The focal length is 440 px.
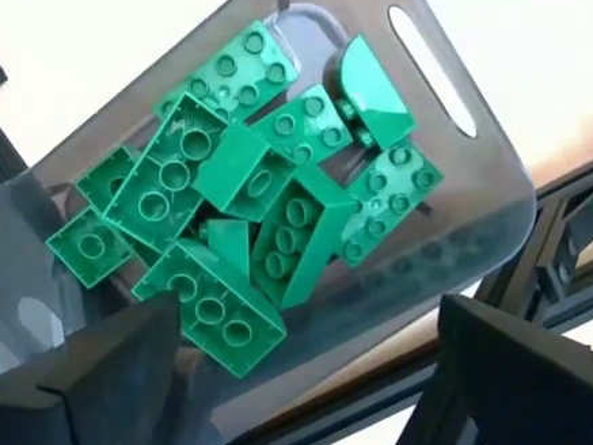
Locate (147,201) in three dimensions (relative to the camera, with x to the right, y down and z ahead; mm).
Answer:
(-65, -9, 187)

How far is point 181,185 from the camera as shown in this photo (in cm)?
18.7

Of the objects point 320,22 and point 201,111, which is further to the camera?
point 320,22

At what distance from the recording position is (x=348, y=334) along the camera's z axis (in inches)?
9.44

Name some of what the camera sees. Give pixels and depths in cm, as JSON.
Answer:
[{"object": "translucent grey bin", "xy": [475, 187], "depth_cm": 23.7}]

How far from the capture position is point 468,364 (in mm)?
95

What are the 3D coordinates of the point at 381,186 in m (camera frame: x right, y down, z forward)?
(0.041, -0.017, 0.212)

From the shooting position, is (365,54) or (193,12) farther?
(193,12)

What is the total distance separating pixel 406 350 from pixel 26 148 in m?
0.240

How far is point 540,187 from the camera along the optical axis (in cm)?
24.0

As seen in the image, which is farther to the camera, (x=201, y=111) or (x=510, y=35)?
(x=510, y=35)

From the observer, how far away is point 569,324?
243 millimetres

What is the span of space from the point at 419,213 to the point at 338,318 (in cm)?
7.1

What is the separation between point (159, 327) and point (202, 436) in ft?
0.454

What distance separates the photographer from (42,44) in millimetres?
210

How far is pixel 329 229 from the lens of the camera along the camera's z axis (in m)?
0.191

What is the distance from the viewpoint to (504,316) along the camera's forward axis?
0.091 m

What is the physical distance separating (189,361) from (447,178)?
17.5 cm
